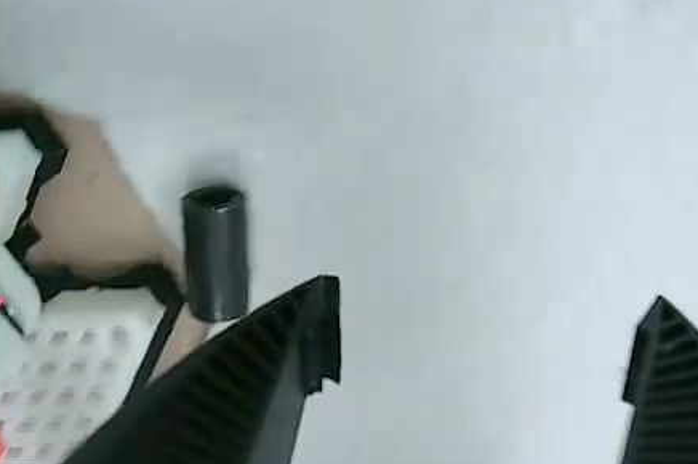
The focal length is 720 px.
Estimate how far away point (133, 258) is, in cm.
21.2
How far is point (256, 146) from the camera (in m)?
0.197
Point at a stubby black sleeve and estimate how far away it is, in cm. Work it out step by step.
Pixel: (213, 252)
Edges: (213, 184), (217, 322)
Span in pixels = √((217 − 213)² + (322 − 184)²) = 138 px
Real span ≈ 3.8 cm
Depth = focal length × real span ÷ span in pixels = 720 × 3.8 ÷ 138 = 19.8 cm
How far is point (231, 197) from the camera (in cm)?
19.3
